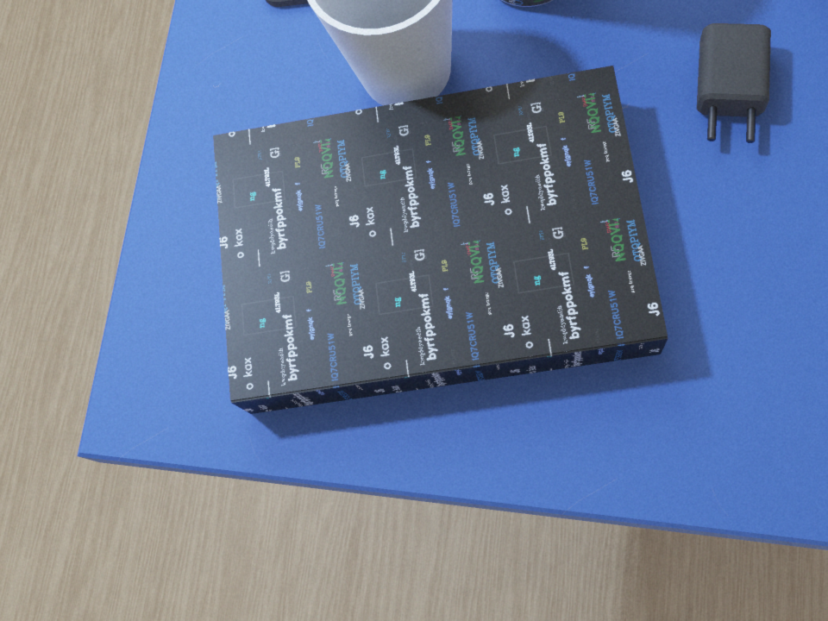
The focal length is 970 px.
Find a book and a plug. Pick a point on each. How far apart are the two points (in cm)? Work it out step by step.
Book: at (434, 244), depth: about 47.4 cm
Plug: at (734, 73), depth: about 48.8 cm
Gap in the image plane: about 17.4 cm
Depth gap = 48.8 - 47.4 = 1.4 cm
Straight-line distance = sqrt(gap in the image plane^2 + depth gap^2) = sqrt(17.4^2 + 1.4^2) = 17.5 cm
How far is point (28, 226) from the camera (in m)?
1.458
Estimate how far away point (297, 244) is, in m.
0.484
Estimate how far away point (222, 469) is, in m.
0.492
